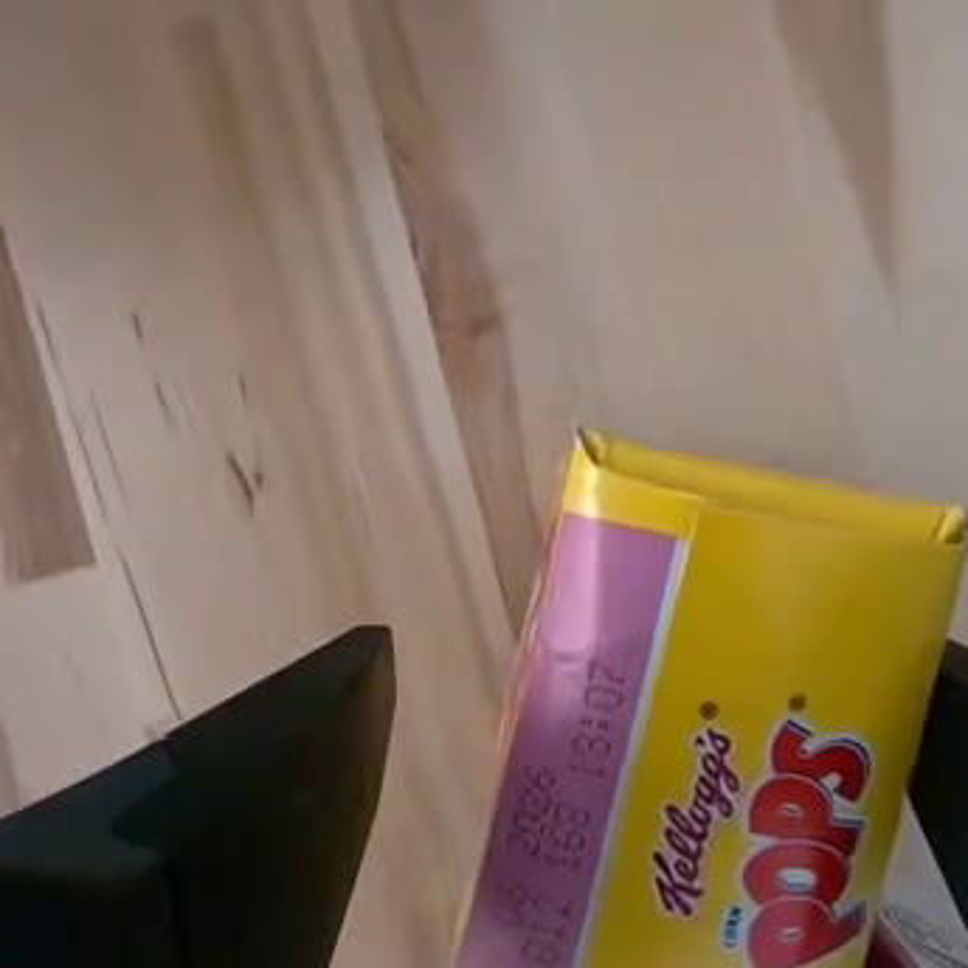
In the wrist camera view, aligning the jaws with the yellow cereal box at (747, 592) takes a move of 0.6 centimeters to the right and 2.0 centimeters up.
